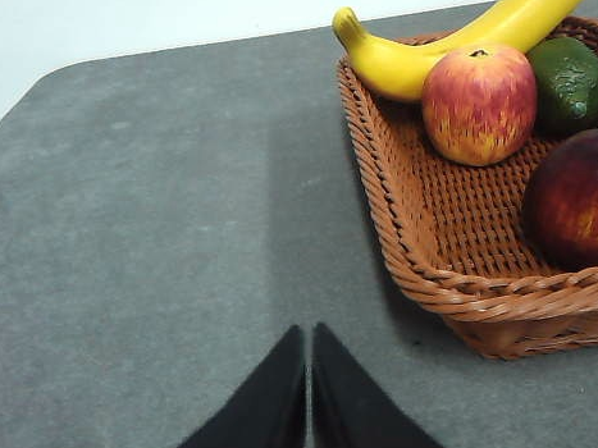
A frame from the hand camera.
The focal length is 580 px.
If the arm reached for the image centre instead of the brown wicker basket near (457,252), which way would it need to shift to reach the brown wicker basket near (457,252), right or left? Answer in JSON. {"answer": "right"}
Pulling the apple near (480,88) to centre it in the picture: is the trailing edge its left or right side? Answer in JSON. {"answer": "right"}
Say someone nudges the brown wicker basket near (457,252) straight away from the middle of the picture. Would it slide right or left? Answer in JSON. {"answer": "right"}
